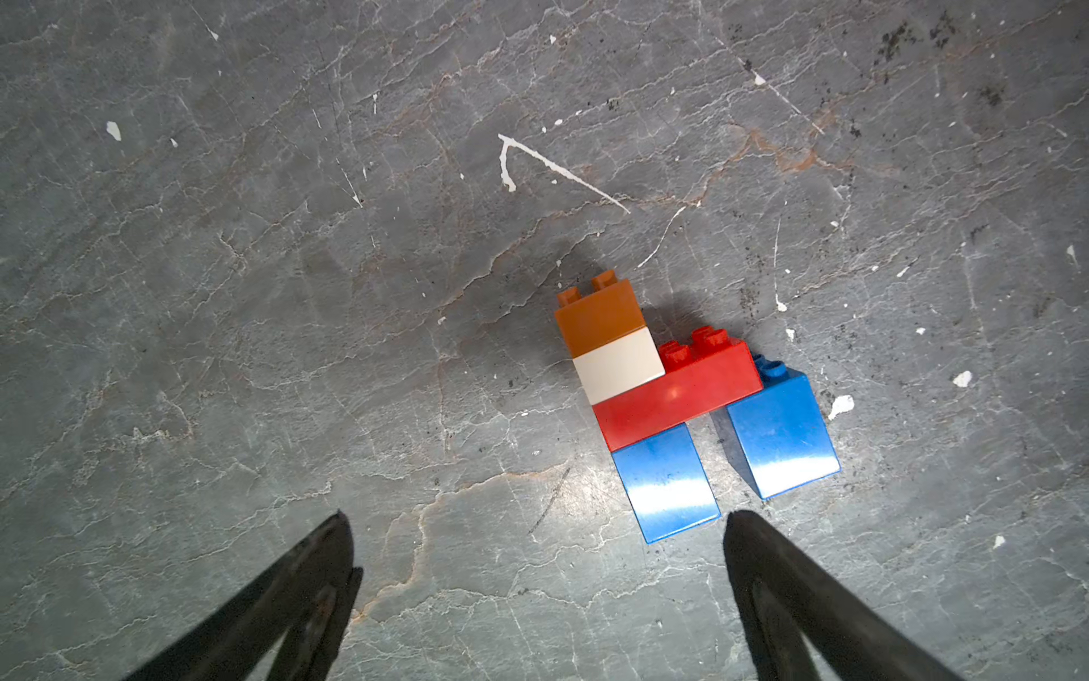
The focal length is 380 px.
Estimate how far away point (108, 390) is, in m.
0.203
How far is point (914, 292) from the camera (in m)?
0.165
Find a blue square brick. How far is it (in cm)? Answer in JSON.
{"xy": [665, 489], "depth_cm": 14.9}
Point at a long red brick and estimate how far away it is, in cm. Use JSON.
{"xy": [679, 402], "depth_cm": 14.7}
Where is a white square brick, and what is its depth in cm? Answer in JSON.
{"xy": [620, 366], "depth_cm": 14.8}
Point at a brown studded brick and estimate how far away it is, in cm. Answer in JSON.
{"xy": [598, 316], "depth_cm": 14.7}
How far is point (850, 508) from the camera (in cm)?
17.4
